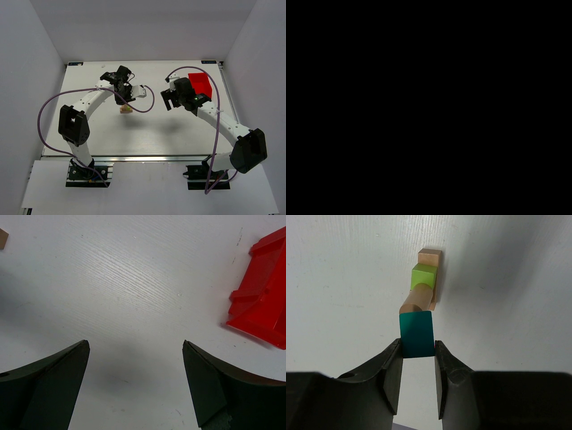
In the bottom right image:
What's the distance to the teal block at pixel (x=416, y=333) from the camera position? Use m. Roughly is fine. Just the number. Answer: 0.14
Which is at less depth: the spot at pixel (x=309, y=338) or the spot at pixel (x=504, y=321)? Answer: spot at pixel (x=504, y=321)
How far does the spot at pixel (x=336, y=317) lie from the point of view of this shot? Use m. Roughly is fine. Just the number. Answer: 0.32
